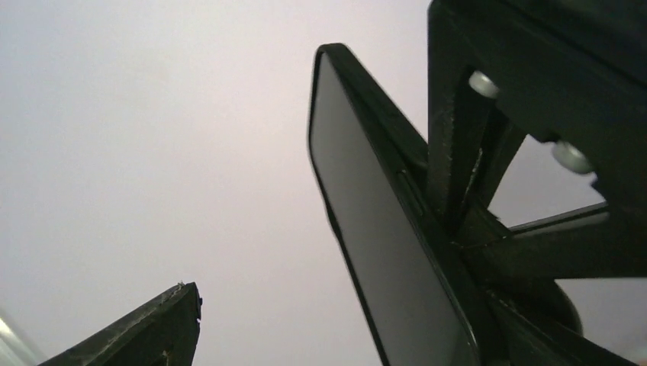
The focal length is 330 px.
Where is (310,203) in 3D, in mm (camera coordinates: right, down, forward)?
(-17, 26, 415)

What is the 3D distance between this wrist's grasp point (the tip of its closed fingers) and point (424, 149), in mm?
57

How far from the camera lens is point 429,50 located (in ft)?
0.232

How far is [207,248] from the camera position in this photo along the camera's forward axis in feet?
1.459

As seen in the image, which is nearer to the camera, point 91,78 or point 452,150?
point 452,150

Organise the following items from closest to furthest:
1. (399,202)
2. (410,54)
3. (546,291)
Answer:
(546,291), (399,202), (410,54)

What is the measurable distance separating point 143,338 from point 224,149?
369mm

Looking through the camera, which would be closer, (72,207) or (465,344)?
(465,344)

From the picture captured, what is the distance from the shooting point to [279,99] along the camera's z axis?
400 mm

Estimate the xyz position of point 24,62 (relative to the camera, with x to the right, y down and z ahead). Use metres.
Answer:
(-0.402, -0.160, 0.438)

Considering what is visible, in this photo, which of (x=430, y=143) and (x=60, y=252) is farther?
(x=60, y=252)

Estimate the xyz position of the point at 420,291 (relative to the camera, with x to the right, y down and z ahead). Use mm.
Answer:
(29, 33, 100)

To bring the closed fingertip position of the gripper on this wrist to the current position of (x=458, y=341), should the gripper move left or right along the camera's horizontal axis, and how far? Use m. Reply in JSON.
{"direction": "right", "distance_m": 0.033}

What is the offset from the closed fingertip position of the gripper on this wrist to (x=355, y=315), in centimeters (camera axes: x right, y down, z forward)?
(3.8, 14.1, 33.9)

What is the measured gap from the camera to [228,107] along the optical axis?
1.343 feet

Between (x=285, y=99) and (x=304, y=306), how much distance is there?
27.1cm

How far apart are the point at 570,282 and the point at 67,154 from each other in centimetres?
66.9

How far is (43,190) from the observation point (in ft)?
1.527

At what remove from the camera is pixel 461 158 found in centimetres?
8.3

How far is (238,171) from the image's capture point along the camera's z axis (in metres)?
0.421

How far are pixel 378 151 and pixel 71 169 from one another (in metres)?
0.504

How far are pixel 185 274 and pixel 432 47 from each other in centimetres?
47.0

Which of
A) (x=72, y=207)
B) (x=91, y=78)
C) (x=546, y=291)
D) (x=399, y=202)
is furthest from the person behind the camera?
(x=72, y=207)

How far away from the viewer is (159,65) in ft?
1.356

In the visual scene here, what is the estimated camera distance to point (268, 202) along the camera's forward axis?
42.2 cm

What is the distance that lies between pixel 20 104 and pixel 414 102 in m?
0.525

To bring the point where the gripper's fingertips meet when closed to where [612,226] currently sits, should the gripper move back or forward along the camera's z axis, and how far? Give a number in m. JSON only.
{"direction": "back", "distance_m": 0.044}
